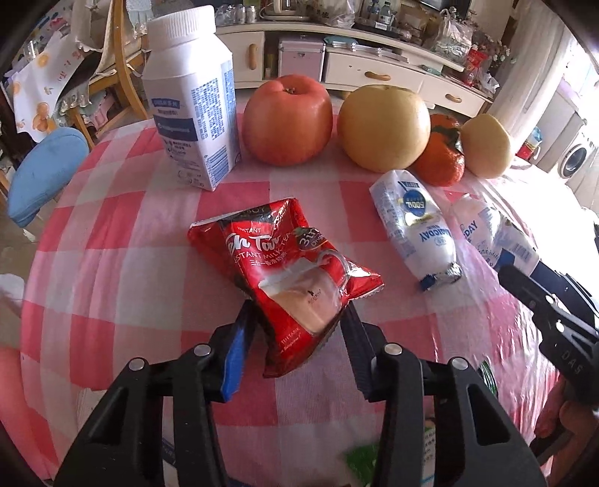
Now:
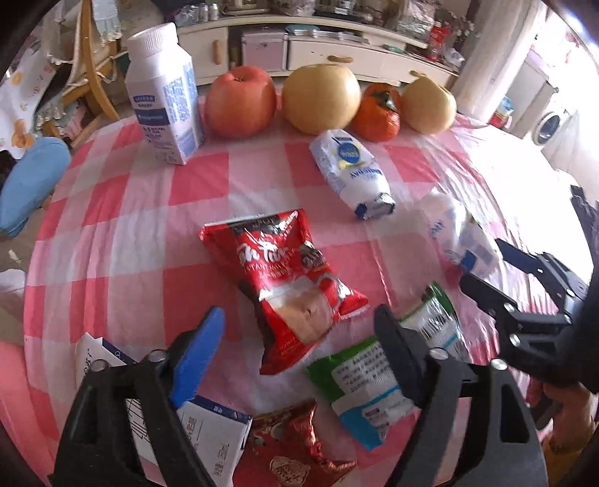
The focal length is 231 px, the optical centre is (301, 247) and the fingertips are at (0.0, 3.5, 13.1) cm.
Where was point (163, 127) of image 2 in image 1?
[188, 143]
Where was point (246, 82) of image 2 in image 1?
[298, 95]
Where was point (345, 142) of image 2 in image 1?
[412, 189]
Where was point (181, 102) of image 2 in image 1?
[214, 112]
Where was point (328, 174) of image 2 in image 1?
[394, 231]
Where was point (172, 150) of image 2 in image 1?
[199, 172]
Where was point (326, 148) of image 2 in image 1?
[392, 196]
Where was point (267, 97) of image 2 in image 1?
[323, 118]
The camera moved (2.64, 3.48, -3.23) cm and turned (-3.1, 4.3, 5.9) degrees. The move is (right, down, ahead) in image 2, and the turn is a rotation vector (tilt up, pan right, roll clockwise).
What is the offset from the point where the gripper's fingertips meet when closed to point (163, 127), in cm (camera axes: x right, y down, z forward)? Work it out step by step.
Same point in image 1: (188, 143)
Lens distortion: too large to triangulate
Estimated depth ≈ 14.8 cm
Right of the camera ≈ -11.5 cm
Down from the camera ≈ -10.0 cm
Offset = (right, down, depth) − fingertips = (-11.5, -10.0, 14.8) − (0.0, 3.5, 13.1) = (-11.5, -13.5, 1.7) cm
If I closed now, would that point be between the fingertips? no
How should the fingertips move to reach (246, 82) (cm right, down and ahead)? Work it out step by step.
Same point in image 1: (298, 95)
Lens distortion: too large to triangulate
Estimated depth ≈ 16.2 cm
Right of the camera ≈ -4.9 cm
Down from the camera ≈ -14.6 cm
Offset = (right, down, depth) − fingertips = (-4.9, -14.6, 16.2) − (0.0, 3.5, 13.1) = (-4.9, -18.1, 3.1) cm
If I closed now, would that point be between the fingertips? no
